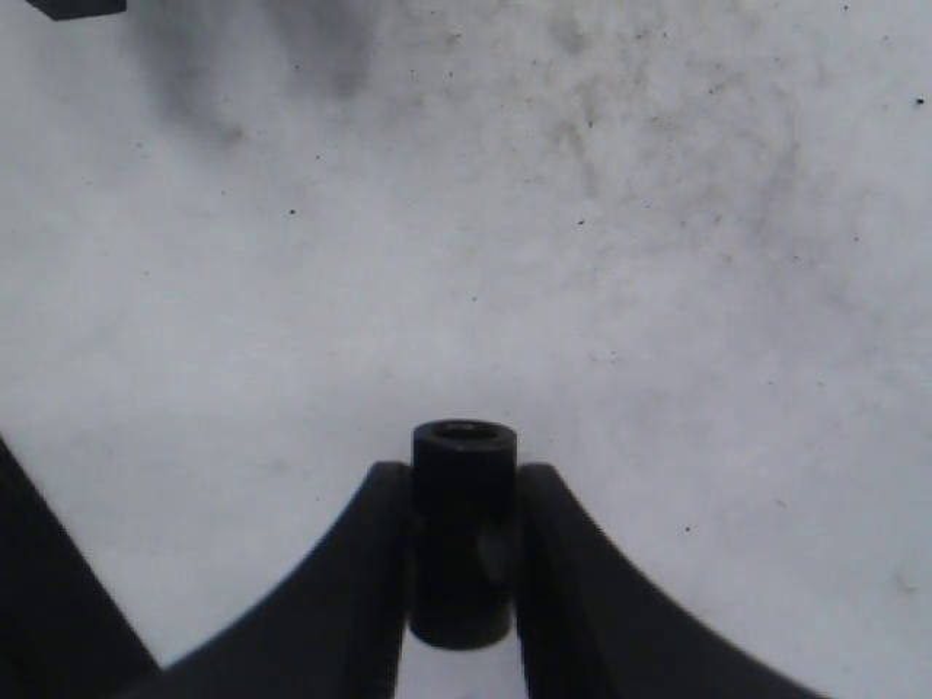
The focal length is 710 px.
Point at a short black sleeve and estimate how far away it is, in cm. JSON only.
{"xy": [463, 540], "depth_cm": 10.7}
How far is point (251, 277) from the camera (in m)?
0.258
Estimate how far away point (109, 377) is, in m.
0.250
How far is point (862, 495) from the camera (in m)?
0.292
